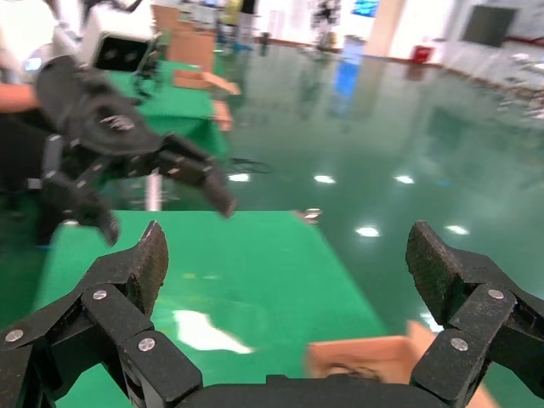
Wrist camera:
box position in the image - [362, 357]
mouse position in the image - no mouse in view
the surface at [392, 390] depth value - 3 inches
